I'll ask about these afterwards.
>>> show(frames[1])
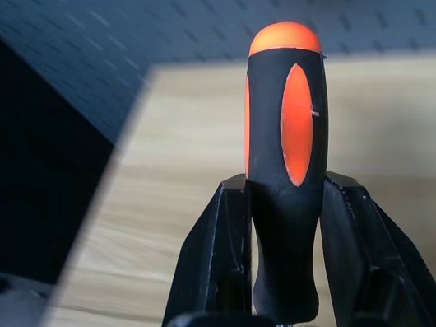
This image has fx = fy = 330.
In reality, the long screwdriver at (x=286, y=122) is twenty-three millimetres wide.
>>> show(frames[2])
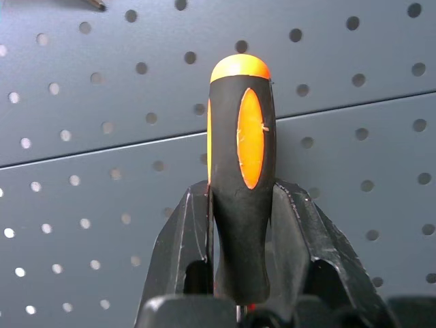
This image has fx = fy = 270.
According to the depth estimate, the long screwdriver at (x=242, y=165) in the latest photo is eighty-six millimetres from the camera.
